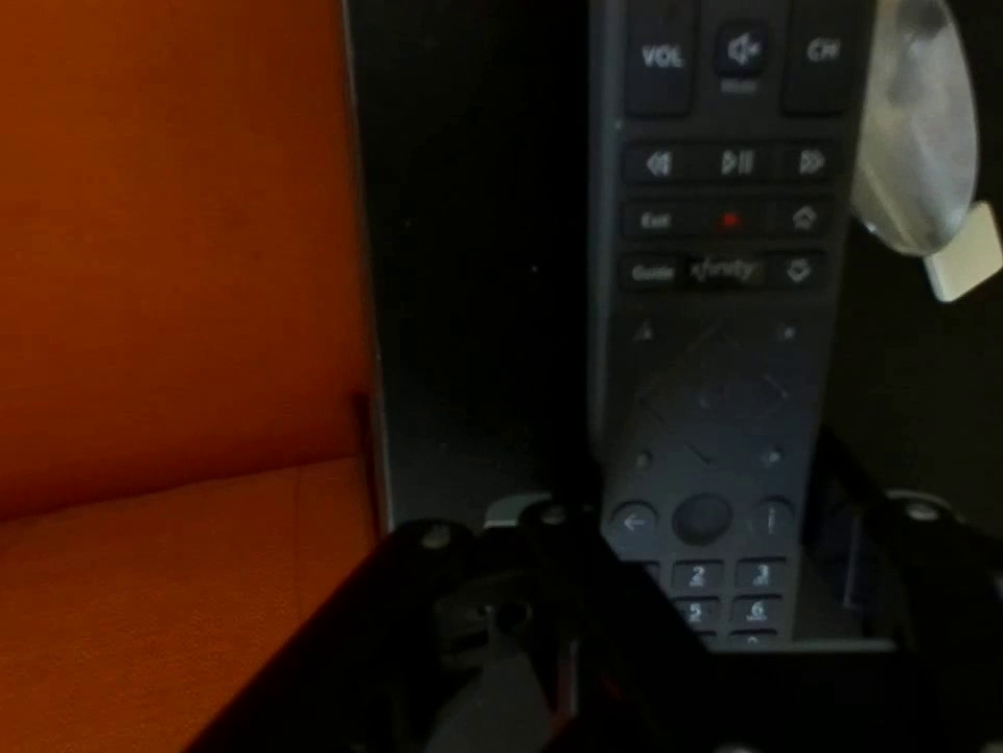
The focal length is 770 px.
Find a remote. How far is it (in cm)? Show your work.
Position in the image: (718, 356)
Edge pixels: (589, 321), (834, 324)
Size in pixels = √((834 - 589)² + (324 - 321)²) = 245 px
Physical size ≈ 4.4 cm
Depth = focal length × physical size / size in pixels = 770 × 4.4 / 245 = 13.8 cm
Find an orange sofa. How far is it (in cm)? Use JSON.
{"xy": [122, 261], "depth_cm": 54.5}
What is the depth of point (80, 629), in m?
0.474
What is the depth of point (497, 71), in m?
0.152
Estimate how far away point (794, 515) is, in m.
0.150
